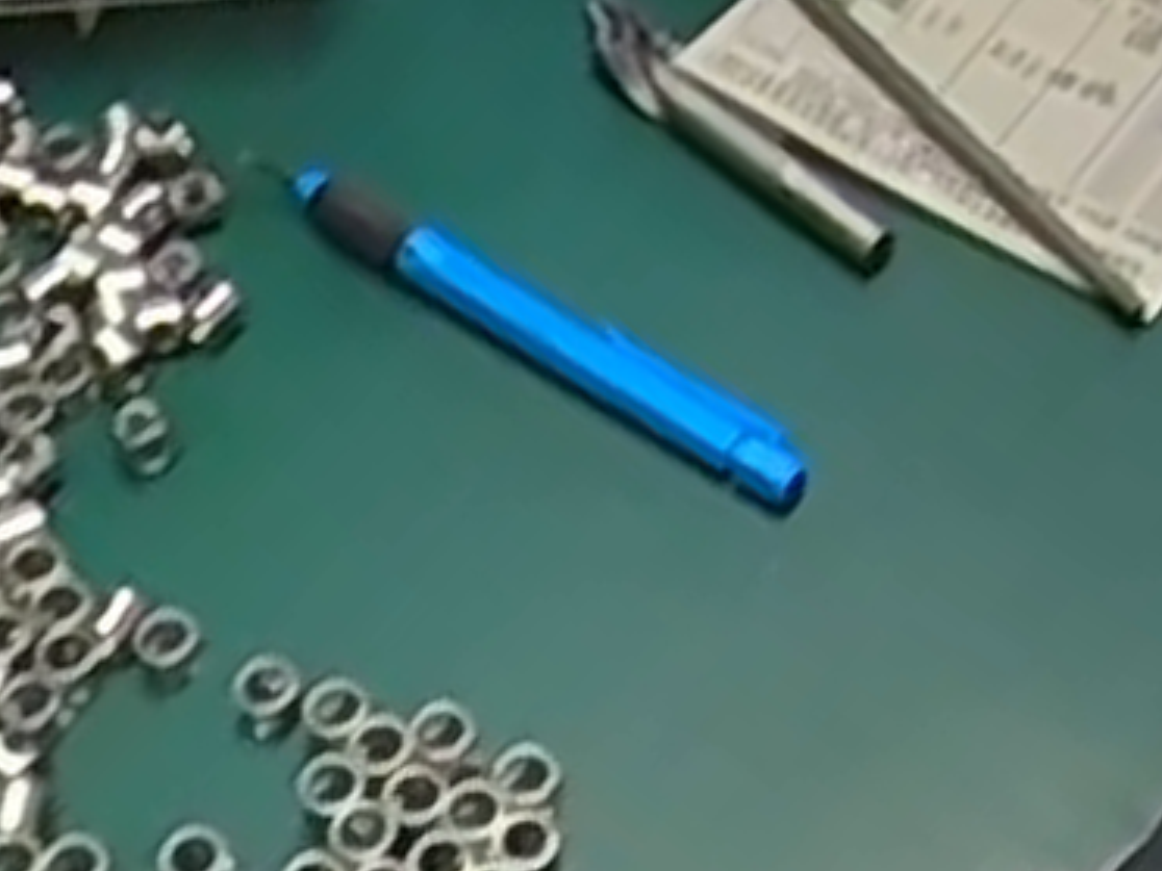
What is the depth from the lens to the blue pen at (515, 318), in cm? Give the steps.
Opposite edges: (292, 173), (806, 486)
Physical size across the line of sight ≈ 10.9 cm
Size in pixels = √((806 − 292)² + (486 − 173)²) = 602 px
Focal length ≈ 2480 px
Distance = focal length × physical size / size in pixels = 2480 × 10.9 / 602 = 44.9 cm
